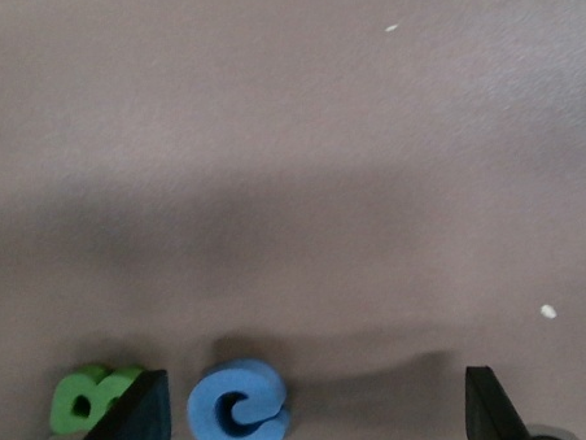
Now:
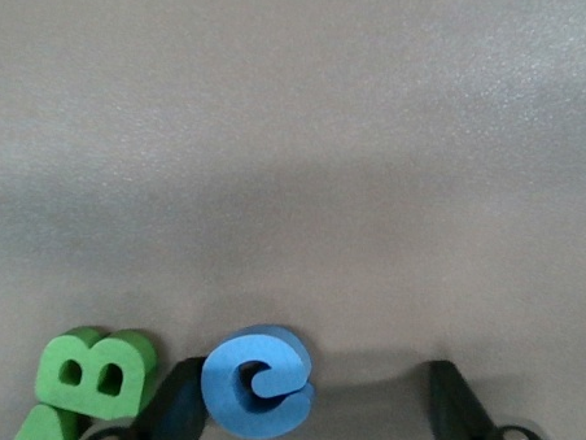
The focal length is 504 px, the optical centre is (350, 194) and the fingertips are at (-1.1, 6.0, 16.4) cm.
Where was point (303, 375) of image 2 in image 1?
[277, 404]
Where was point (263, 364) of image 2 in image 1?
[242, 394]
